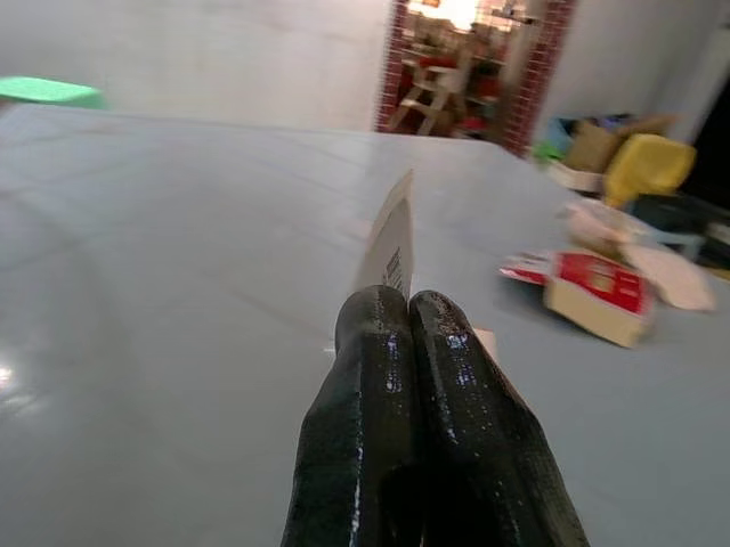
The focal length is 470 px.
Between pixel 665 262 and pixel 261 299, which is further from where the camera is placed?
pixel 665 262

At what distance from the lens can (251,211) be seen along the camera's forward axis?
1.478 ft

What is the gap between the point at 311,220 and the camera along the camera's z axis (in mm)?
453

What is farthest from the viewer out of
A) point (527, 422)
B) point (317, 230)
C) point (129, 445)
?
point (317, 230)

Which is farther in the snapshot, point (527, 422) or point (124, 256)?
point (124, 256)

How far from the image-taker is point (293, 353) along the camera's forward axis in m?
0.278

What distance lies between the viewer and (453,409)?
0.063 m

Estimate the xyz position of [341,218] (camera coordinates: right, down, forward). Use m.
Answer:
(-0.026, -0.055, 0.469)

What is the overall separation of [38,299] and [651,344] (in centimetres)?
42.7

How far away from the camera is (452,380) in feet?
0.219

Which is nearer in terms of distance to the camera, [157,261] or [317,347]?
[317,347]

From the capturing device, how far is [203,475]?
20.0 cm

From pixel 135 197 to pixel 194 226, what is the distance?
0.271 feet

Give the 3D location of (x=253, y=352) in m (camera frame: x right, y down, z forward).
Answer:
(-0.067, 0.047, 0.275)

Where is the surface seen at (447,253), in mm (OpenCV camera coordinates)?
(74, -18, 431)

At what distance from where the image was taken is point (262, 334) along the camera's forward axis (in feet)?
0.954

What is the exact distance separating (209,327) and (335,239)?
0.164 m

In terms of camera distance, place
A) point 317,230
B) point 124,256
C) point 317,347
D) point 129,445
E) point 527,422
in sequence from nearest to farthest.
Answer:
point 527,422 < point 129,445 < point 317,347 < point 124,256 < point 317,230

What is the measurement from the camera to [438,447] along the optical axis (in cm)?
6.2

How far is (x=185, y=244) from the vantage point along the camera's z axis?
37.6 centimetres

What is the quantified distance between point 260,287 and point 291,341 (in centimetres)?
6.4

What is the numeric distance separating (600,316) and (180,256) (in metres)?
0.327

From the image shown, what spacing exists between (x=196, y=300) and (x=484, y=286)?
22.5 centimetres
